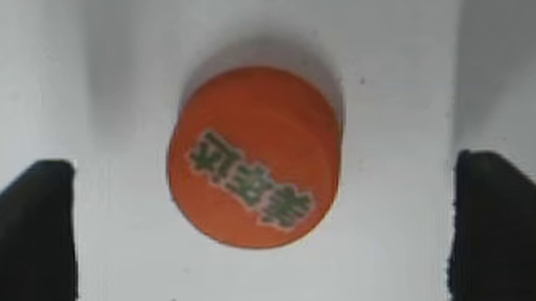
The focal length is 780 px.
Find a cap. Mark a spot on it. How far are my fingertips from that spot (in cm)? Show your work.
Where the fingertips would meet: at (265, 217), depth ≈ 12.1 cm
Cap: at (256, 156), depth ≈ 12.4 cm
Forward = object depth - fingertip depth = 12.4 - 12.1 = 0.3 cm
Right of the fingertips ≈ -0.2 cm
Down from the fingertips ≈ -0.9 cm
Total distance = sqrt(forward^2 + right^2 + down^2) = sqrt(0.3^2 + (-0.2)^2 + (-0.9)^2) = 1.0 cm
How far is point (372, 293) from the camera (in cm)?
14.5
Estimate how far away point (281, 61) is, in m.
0.129
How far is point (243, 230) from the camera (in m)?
0.129
